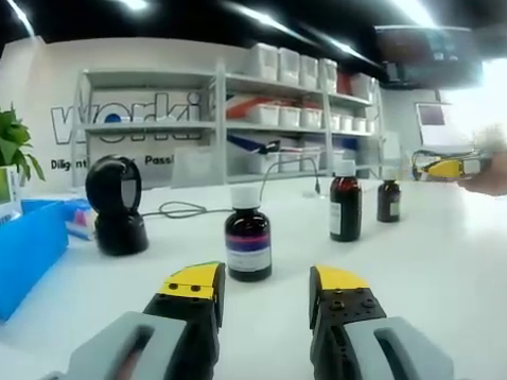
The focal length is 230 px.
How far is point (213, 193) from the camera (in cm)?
83.8
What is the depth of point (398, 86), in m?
0.893
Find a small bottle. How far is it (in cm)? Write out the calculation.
Pixel: (246, 227)
Endpoints: (226, 235), (269, 232)
Size in the image = sqrt((269 - 226)^2 + (235 - 232)^2) = 43 px
Physical size ≈ 4.2 cm
Depth = focal length * physical size / size in the image = 230 * 4.2 / 43 = 22.5 cm
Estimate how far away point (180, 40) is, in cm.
246.8
